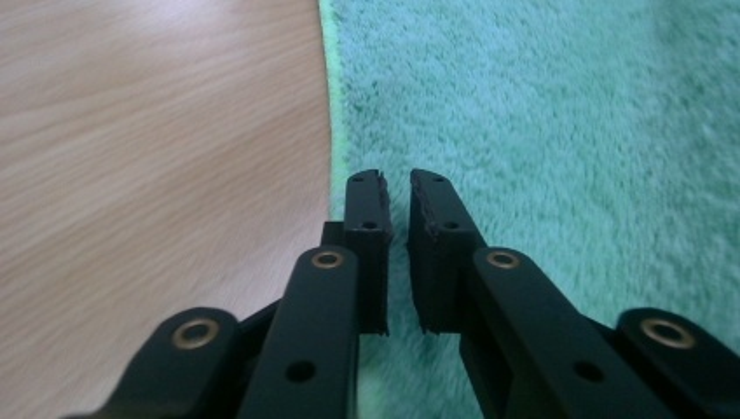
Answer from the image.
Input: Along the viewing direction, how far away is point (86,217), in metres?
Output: Point (86,217) sits about 0.110 metres away.
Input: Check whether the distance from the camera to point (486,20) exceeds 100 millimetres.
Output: Yes.
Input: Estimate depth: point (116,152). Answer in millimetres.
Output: Close to 120 millimetres.
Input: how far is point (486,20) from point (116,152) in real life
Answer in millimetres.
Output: That's roughly 145 millimetres.
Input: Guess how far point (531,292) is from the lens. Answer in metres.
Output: 0.065 metres.
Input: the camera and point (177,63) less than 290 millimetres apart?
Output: Yes.
